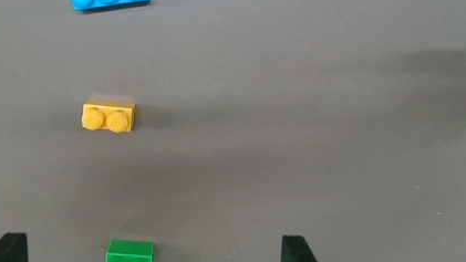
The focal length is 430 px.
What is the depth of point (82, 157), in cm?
59.5
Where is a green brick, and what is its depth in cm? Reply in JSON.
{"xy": [130, 257], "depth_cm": 57.9}
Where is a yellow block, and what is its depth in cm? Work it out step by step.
Position in the image: (100, 113)
Edges: (82, 113), (133, 118)
Size in the image = √((133 − 82)² + (118 − 113)²) = 51 px
True size ≈ 6.4 cm
Distance from the camera = focal length × true size / size in the image = 430 × 6.4 / 51 = 54.0 cm
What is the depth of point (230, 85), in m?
0.583
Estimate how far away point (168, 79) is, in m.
0.581
